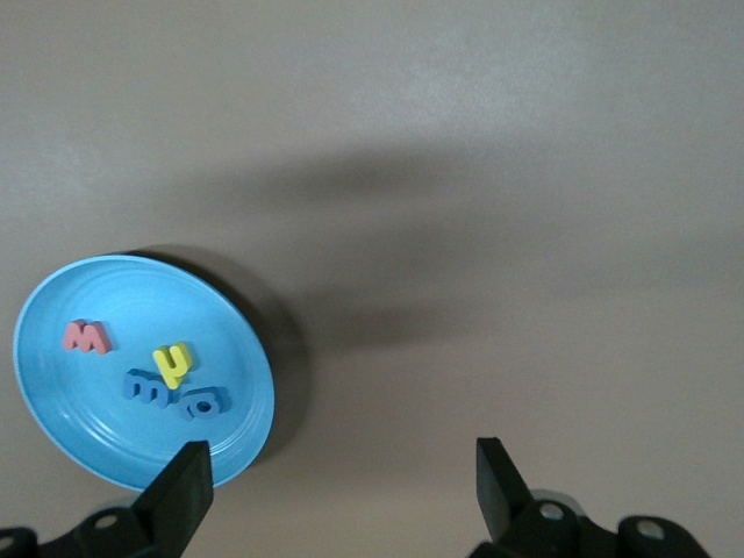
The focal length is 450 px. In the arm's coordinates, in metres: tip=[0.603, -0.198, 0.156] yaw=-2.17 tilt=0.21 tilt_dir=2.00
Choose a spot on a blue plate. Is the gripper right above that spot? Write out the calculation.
Blue plate: pixel (107, 407)
Where the gripper would land: (381, 298)
Offset right in the image ≈ -0.222 m
Offset up in the image ≈ -0.096 m
Image right, in the arm's axes = (cos(yaw), sin(yaw)) = (cos(-2.17), sin(-2.17)) = (-0.564, -0.826)
Image up, in the arm's axes = (-sin(yaw), cos(yaw)) = (0.826, -0.564)
Move = offset right * image right + offset up * image up = -0.222 * (-0.564, -0.826) + (-0.096) * (0.826, -0.564) = (0.046, 0.238) m
New position = tip + move = (0.603, -0.198) + (0.046, 0.238) = (0.649, 0.040) m
Distance to move = sqrt(0.046^2 + 0.238^2) = 0.242 m
Lined up (within 0.02 m)? 0.242 >= 0.02, so no
